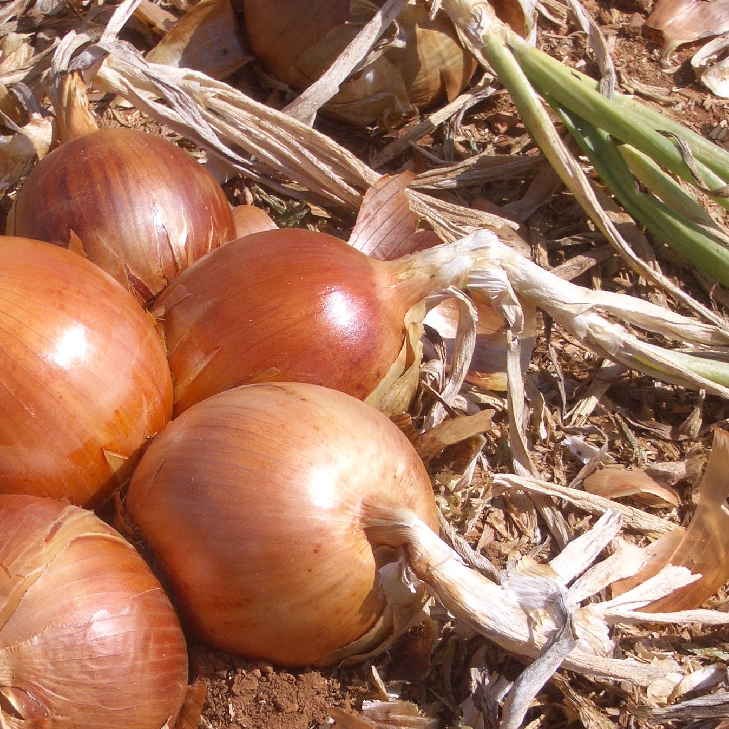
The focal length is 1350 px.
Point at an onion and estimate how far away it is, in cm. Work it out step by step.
Position in the image: (320, 534)
Opposite edges: (141, 462), (657, 676)
Apparent size = sqrt((657 - 141)^2 + (676 - 462)^2) = 559 px
True size: about 13.3 cm
Distance from the camera = focal length * true size / apparent size = 1350 * 13.3 / 559 = 32.1 cm
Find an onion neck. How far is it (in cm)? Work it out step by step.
Position in the image: (485, 596)
Opposite edges: (363, 517), (647, 683)
Apparent size = sqrt((647 - 363)^2 + (683 - 517)^2) = 329 px
True size: about 7.9 cm
Distance from the camera = focal length * true size / apparent size = 1350 * 7.9 / 329 = 32.4 cm
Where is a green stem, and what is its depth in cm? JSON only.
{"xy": [648, 129], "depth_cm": 41.9}
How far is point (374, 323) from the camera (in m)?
0.354
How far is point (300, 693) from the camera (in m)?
0.337
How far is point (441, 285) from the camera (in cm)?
36.3
